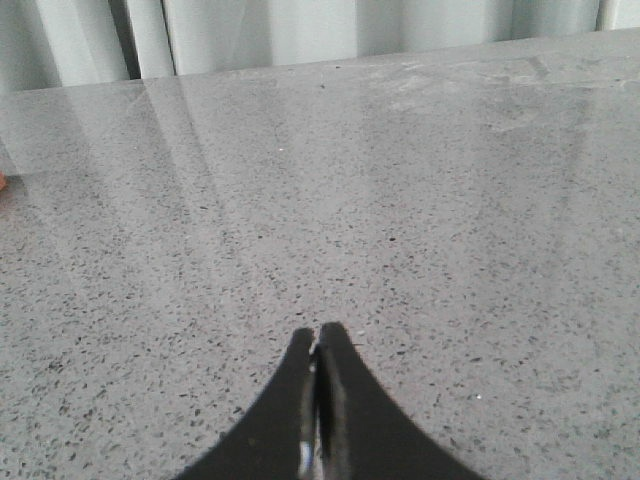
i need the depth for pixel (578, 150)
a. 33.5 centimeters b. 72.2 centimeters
a.

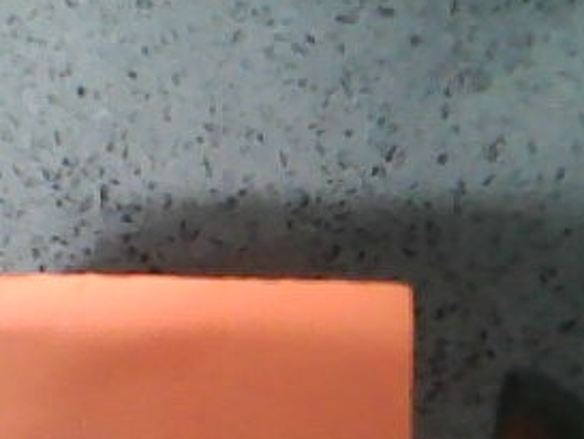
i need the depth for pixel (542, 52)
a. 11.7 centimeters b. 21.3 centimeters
b.

